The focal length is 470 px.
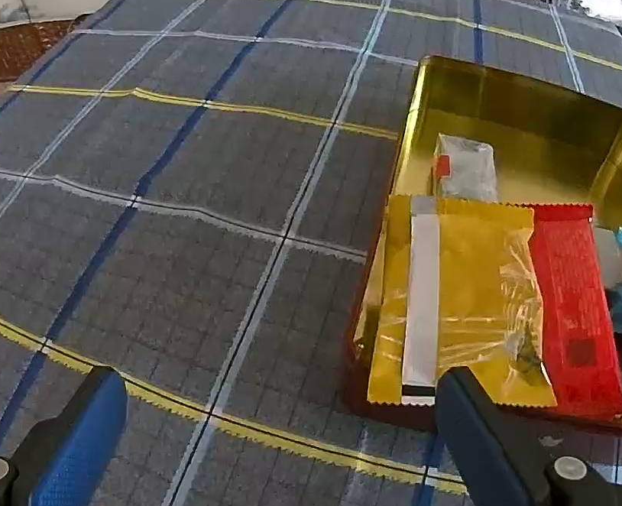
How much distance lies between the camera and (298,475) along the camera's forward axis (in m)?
0.19

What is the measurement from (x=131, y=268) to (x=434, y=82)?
23.7 cm

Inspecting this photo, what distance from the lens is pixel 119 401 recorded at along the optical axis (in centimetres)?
10.1

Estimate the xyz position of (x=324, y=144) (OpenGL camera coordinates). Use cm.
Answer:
(1.0, 7.4, -31.5)

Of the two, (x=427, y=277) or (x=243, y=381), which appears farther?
(x=243, y=381)

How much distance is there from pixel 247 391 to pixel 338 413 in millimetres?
44

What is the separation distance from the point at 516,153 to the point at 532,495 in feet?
0.96

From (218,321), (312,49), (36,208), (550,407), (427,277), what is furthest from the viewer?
(312,49)

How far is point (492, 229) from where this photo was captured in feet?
0.64

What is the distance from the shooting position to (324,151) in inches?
12.22

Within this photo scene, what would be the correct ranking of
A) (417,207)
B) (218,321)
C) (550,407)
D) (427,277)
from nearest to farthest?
(550,407) → (427,277) → (417,207) → (218,321)

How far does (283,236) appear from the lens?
0.27m

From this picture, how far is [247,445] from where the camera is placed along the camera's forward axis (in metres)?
0.20

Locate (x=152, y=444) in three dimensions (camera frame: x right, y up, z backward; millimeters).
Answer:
(-72, -89, -196)

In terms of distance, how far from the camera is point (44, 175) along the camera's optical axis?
0.30m

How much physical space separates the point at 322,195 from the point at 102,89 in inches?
9.11

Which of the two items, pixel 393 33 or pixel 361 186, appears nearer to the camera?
pixel 361 186

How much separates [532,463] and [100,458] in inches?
3.41

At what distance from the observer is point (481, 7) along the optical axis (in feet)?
1.53

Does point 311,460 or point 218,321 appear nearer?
point 311,460

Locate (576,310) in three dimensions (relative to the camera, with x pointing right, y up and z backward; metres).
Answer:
(0.118, -0.025, -0.183)

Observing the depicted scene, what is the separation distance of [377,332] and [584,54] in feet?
1.44

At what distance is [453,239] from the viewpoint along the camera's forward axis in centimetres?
19.3
